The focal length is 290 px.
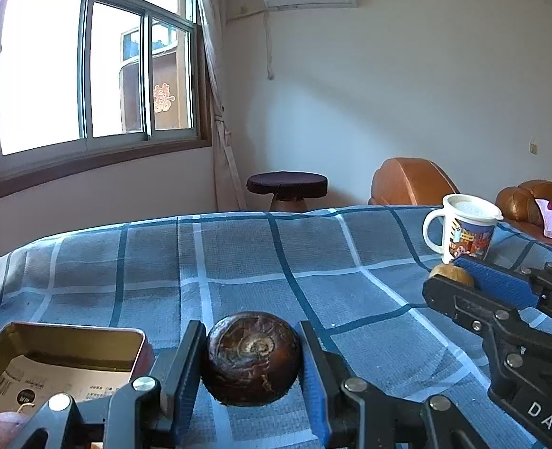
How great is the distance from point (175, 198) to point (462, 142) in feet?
7.991

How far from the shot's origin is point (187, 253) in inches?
14.19

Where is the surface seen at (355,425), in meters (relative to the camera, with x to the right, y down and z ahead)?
(0.023, 0.053, 0.063)

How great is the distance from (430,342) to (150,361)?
242mm

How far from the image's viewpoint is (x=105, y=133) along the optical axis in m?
1.379

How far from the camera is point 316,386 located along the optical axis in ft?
0.257

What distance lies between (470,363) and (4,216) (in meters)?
1.311

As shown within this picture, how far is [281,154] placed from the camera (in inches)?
102.12

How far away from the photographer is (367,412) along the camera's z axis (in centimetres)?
6.3

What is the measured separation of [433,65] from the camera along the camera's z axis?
198.3 centimetres

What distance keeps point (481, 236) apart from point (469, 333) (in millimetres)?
165

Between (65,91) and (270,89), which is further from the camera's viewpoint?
(270,89)

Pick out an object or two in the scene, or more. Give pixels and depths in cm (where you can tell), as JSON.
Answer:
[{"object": "purple-brown fruit", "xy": [0, 438]}, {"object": "gold metal tin", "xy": [21, 339], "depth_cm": 17.1}, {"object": "dark stool", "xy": [286, 187], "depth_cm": 209.7}, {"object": "dark brown round fruit", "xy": [253, 363], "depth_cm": 9.1}]

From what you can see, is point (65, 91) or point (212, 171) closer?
point (65, 91)

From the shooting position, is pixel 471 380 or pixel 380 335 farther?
pixel 380 335

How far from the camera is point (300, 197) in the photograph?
2.162 m

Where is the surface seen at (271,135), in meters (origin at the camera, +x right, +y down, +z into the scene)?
(-0.034, -0.811, 2.563)

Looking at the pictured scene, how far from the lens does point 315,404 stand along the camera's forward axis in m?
0.074
